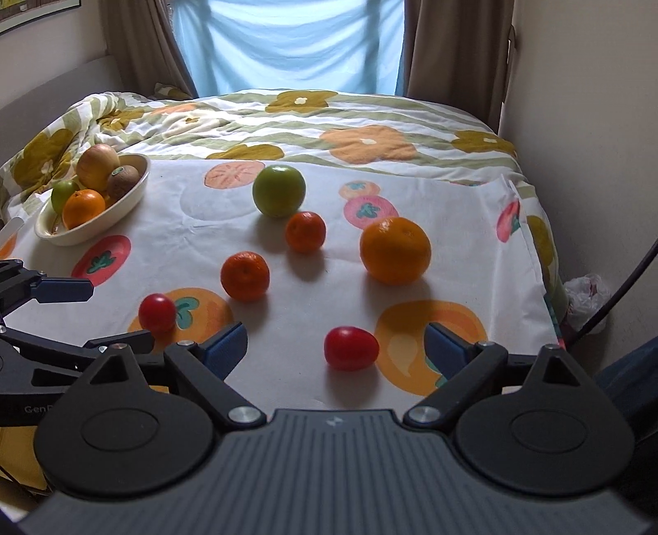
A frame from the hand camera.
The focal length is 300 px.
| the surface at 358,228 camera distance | 30.0 cm |
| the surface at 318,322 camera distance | 22.2 cm |
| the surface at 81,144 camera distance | 83.4 cm |
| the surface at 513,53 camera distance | 94.8 cm |
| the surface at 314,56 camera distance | 136.4 cm |
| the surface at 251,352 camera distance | 20.2 cm |
